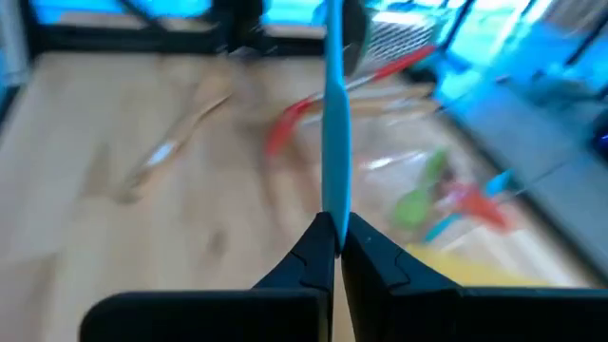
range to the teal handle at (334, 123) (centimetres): 10
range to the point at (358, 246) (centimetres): 8
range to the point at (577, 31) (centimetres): 367
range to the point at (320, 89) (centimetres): 63
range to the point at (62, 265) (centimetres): 31
